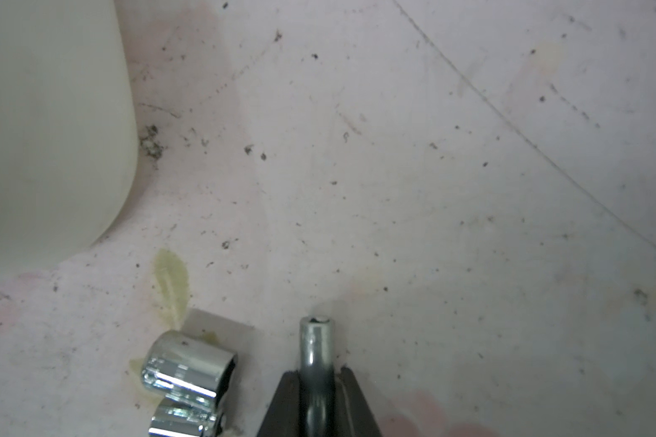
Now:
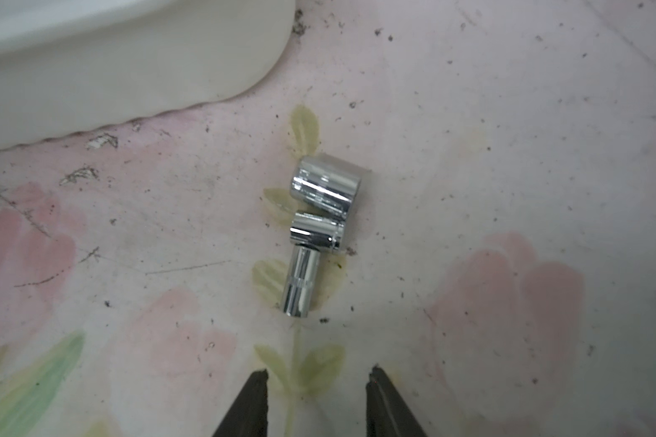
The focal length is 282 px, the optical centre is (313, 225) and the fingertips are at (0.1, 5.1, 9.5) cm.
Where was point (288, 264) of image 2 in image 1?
out of view
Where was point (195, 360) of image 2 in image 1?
out of view
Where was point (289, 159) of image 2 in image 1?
[156, 320]
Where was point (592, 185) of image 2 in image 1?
[504, 325]
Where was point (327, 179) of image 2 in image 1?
[186, 366]
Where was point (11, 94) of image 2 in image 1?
out of view
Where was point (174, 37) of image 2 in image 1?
out of view
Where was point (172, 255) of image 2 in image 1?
out of view
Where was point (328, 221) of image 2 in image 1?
[194, 416]
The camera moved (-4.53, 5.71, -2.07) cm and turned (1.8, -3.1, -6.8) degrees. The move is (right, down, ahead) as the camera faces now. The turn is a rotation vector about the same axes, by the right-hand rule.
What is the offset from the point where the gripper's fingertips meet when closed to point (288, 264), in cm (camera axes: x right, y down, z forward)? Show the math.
Same point in image 1: out of view, so can't triangulate
Depth by eye ~ 12.2 cm
Right of the camera = (x - centre x) * depth / focal length = (288 - 313) * 12.2 / 282 = -1.1 cm
Down from the camera = (y - centre y) * depth / focal length = (264 - 225) * 12.2 / 282 = 1.7 cm
Offset = (right, down, depth) - fingertips = (-1.1, 1.7, 12.2) - (0.1, 5.1, 9.5) = (-1.2, -3.4, 2.7) cm
Between the fingers? no
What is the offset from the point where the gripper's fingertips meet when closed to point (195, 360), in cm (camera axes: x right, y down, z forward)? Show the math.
Same point in image 1: out of view, so can't triangulate
Depth by eye ~ 12.2 cm
Right of the camera ~ -5.1 cm
Down from the camera ~ 5.4 cm
Offset = (right, down, depth) - fingertips = (-5.1, 5.4, 12.2) - (0.1, 5.1, 9.5) = (-5.2, 0.3, 2.7) cm
Between the fingers? no
